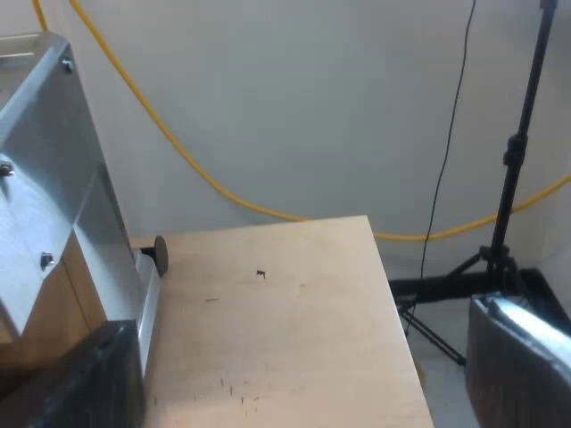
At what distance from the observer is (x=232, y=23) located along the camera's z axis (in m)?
1.03

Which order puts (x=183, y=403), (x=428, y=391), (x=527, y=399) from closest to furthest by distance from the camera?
(x=527, y=399)
(x=183, y=403)
(x=428, y=391)

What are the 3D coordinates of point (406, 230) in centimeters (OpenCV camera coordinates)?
(28.9, 1.8, 139.7)

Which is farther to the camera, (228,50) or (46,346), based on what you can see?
(228,50)

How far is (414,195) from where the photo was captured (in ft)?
4.37

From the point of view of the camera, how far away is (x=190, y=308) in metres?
0.66

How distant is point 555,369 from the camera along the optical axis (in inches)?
3.21

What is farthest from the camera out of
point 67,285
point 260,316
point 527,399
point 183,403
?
point 260,316

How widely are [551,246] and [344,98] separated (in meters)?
0.79

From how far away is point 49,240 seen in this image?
379 mm

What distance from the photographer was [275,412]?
541mm

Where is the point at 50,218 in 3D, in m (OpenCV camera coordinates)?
(-0.169, -0.004, 0.383)

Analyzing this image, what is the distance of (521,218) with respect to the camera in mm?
1471

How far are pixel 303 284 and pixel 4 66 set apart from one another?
0.41 meters

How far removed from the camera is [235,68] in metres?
1.09

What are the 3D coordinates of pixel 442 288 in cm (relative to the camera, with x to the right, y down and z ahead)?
(44.2, 19.2, 161.9)

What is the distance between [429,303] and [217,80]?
94.7 centimetres

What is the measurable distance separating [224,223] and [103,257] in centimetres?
83.1

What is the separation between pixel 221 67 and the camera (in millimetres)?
1081

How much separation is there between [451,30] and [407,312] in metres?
0.78

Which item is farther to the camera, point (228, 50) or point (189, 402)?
point (228, 50)

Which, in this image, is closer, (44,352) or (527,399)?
(527,399)

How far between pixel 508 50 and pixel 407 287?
0.70m
